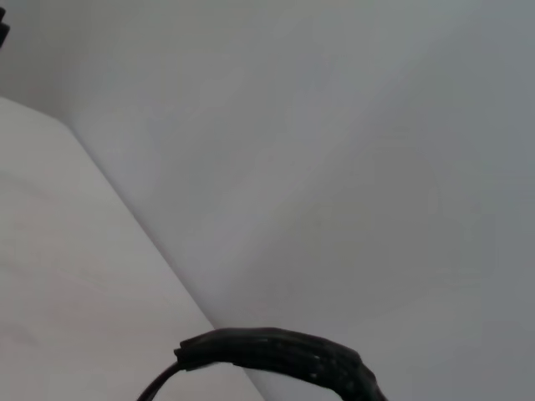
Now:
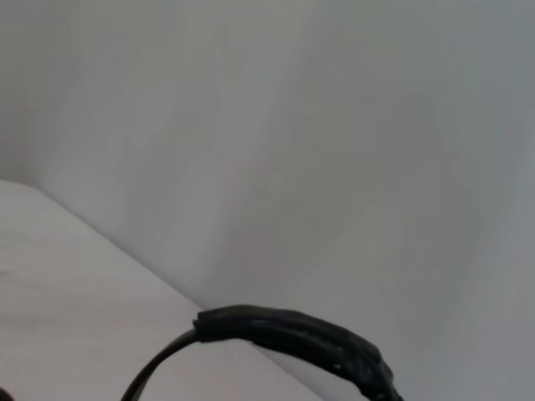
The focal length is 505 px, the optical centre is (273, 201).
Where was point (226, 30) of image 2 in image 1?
[325, 22]
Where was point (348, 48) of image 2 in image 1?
[467, 92]
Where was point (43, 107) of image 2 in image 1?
[93, 37]
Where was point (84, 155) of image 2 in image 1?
[126, 107]
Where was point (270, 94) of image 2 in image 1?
[355, 114]
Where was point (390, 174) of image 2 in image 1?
[475, 258]
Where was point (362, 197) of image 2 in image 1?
[432, 272]
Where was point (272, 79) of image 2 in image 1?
[363, 98]
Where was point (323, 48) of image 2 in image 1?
[435, 82]
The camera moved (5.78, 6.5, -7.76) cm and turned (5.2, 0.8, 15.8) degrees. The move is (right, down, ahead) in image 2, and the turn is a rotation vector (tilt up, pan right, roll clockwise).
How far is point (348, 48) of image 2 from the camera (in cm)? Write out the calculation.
Same point in image 1: (467, 92)
Lens distortion: small
Without the rotation = (467, 92) rotated by (-5.2, -0.8, -15.8) degrees = (425, 93)
Shift in x = 425 − 348 = 77 px
Pixels from centre = 425 − 273 = 152 px
Depth = (focal length × move right − pixels from centre × move ahead) ÷ shift = (505 × 5.78 − 152 × (-7.76)) ÷ 77 = (2918.9 − (-1179.52)) ÷ 77 = 4098.42 ÷ 77 = 53.2 cm
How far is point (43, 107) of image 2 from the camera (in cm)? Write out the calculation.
Same point in image 1: (93, 37)
Lens distortion: small
Without the rotation = (93, 37) rotated by (-5.2, -0.8, -15.8) degrees = (58, 140)
Shift in y = 140 − 107 = 33 px
Pixels from centre = 140 − 201 = -61 px
Depth = (focal length × move down − pixels from centre × move ahead) ÷ shift = (505 × 6.5 − (-61) × (-7.76)) ÷ 33 = (3282.5 − 473.36) ÷ 33 = 2809.14 ÷ 33 = 85.1 cm
